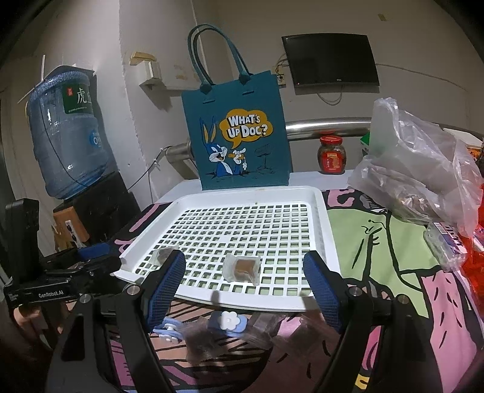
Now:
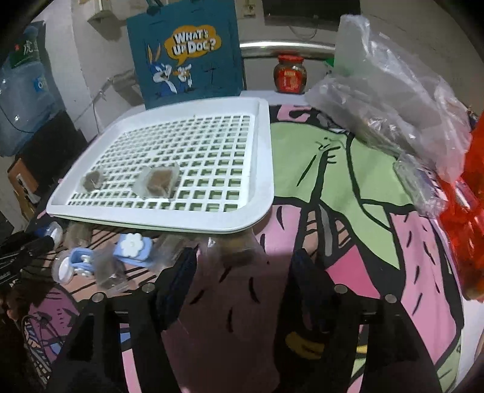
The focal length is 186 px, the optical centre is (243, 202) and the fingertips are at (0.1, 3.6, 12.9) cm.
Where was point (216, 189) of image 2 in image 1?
[293, 276]
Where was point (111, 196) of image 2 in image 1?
[191, 274]
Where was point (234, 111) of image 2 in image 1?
[292, 200]
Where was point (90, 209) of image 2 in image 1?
[180, 287]
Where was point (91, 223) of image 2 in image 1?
[178, 298]
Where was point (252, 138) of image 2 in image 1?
[313, 228]
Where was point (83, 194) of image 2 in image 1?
[154, 265]
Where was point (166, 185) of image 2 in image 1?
[250, 272]
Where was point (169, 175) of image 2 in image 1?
[252, 264]
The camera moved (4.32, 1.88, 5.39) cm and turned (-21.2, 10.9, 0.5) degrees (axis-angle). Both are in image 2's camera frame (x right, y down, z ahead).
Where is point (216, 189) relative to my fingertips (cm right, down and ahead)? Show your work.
Match in image 1: (293, 276)
Lens distortion: too large to triangulate
Depth ≈ 17.5 cm
Right of the camera = (x - centre x) × depth / focal length = (216 - 243) × 17.5 / 186 = -2.5 cm
Down from the camera = (y - centre y) × depth / focal length = (189 - 202) × 17.5 / 186 = -1.2 cm
Offset = (right, down, depth) - fingertips = (-2.5, -1.2, 17.5) - (0.1, 3.6, 12.9) = (-2.6, -4.8, 4.6) cm
Is that point where the fingertips would close? no
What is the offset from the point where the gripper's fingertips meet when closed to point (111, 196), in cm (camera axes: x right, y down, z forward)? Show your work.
Match in image 1: (191, 274)
Lens distortion: too large to triangulate
Depth ≈ 18.5 cm
Right of the camera ≈ -16.1 cm
Down from the camera ≈ -0.8 cm
Offset = (right, down, depth) - fingertips = (-16.1, -0.8, 18.5) - (0.1, 3.6, 12.9) = (-16.2, -4.4, 5.6) cm
Is that point where the fingertips would close? no
